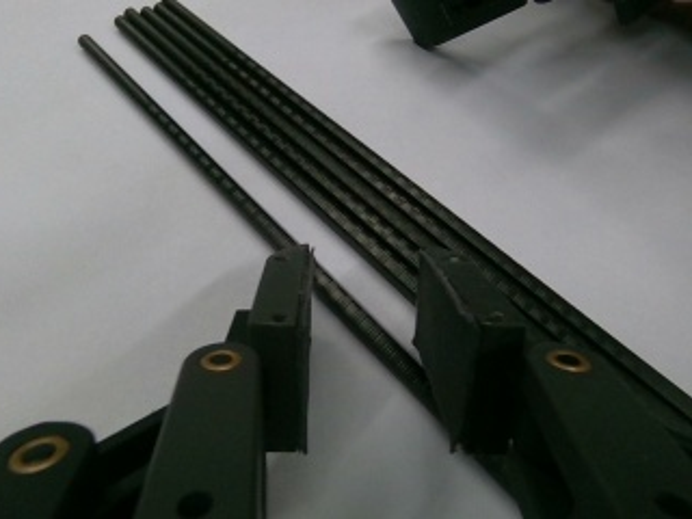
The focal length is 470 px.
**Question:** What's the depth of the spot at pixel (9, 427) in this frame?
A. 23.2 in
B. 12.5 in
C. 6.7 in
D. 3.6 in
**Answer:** D

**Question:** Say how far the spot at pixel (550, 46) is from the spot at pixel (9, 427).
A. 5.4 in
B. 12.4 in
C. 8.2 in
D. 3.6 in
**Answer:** C

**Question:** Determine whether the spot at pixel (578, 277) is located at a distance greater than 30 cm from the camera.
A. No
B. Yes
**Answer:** A

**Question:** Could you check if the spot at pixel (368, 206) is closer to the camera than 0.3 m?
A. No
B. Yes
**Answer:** B

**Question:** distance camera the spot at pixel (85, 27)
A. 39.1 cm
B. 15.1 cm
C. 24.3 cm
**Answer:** B

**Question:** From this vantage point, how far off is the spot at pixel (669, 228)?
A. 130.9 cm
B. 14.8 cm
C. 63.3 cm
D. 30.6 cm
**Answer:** B

